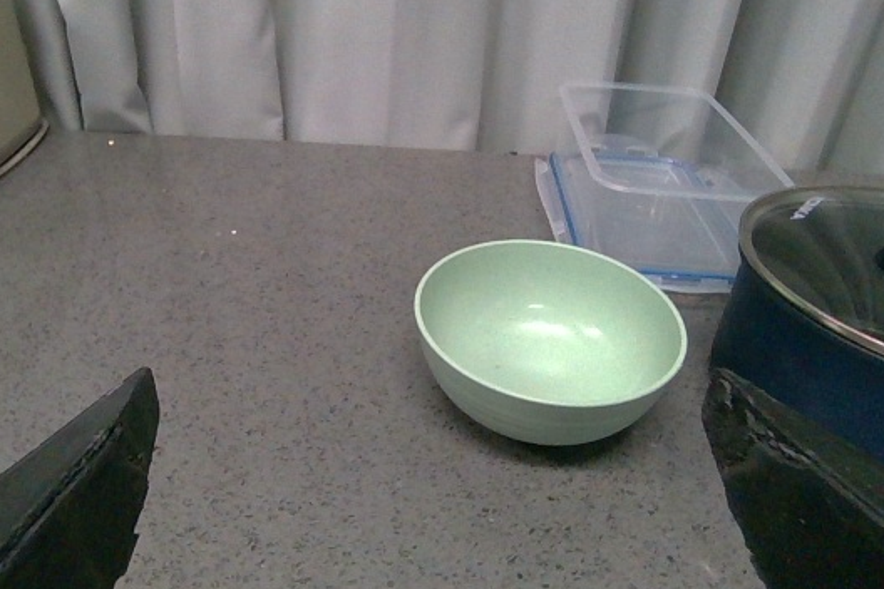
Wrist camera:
1. narrower than 2 inches, the green bowl seen at [549, 340]? (yes/no)
No
2. Which object lies further away from the lens, the green bowl seen at [549, 340] or the dark blue lidded pot seen at [822, 312]? Reply in plain English.
Between the dark blue lidded pot seen at [822, 312] and the green bowl seen at [549, 340], the one that lies farther from the camera is the green bowl.
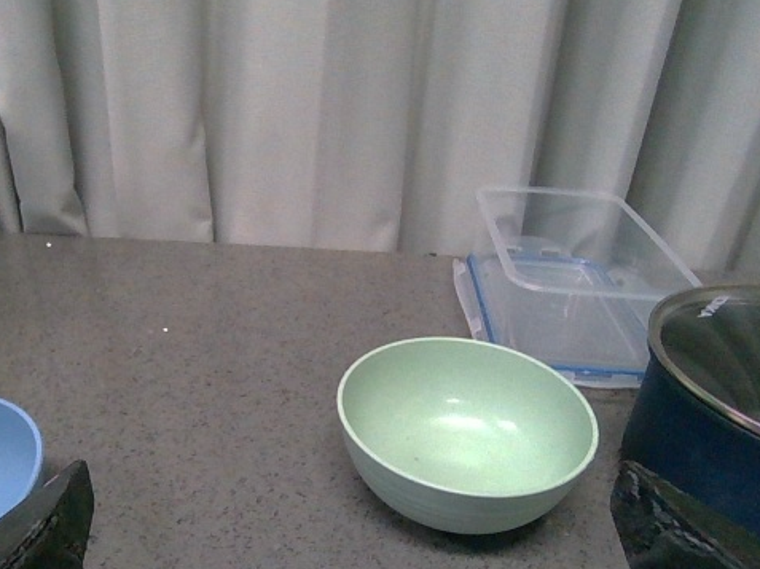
3. Which object lies further away from the lens, the green bowl seen at [467, 431] or the curtain seen at [303, 90]? Reply in plain English.
Between the curtain seen at [303, 90] and the green bowl seen at [467, 431], the one that lies farther from the camera is the curtain.
